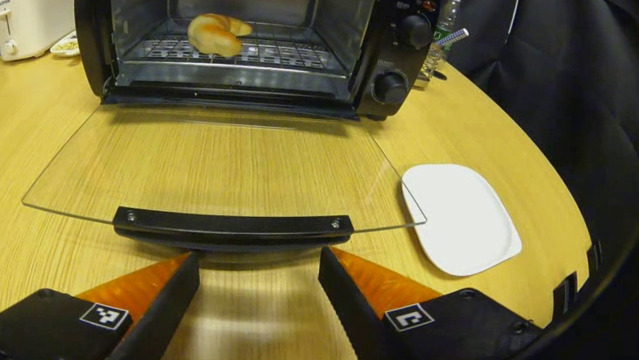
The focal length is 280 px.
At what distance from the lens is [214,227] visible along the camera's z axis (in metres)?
0.131

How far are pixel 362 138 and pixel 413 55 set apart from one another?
4.21 inches

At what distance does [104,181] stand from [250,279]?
0.138 metres

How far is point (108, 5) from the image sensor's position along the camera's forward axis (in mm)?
127

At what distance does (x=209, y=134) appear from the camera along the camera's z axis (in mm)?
227

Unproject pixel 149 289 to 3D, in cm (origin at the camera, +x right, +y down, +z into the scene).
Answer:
(-6.9, 5.9, 9.3)

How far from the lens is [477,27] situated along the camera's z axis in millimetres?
650

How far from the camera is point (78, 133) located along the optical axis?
0.179 meters

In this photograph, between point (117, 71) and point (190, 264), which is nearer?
point (190, 264)

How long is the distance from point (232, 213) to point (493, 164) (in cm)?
31.1

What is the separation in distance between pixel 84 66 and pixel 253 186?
8.25 inches

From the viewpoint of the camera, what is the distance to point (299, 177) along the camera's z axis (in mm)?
218

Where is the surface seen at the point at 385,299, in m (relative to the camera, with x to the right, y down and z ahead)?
(0.030, 0.057, 0.102)

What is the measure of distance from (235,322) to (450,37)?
46.2cm

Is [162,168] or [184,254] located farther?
[162,168]

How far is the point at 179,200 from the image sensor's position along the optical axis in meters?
0.174

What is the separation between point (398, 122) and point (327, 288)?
0.801ft

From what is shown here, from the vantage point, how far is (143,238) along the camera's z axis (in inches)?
4.83

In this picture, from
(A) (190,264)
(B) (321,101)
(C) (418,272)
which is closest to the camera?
(A) (190,264)

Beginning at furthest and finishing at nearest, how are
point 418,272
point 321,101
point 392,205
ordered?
point 321,101
point 392,205
point 418,272

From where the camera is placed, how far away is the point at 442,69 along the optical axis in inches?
20.81

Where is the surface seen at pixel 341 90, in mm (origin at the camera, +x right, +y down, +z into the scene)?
(25, -102, 265)

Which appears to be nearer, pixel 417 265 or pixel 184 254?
pixel 184 254
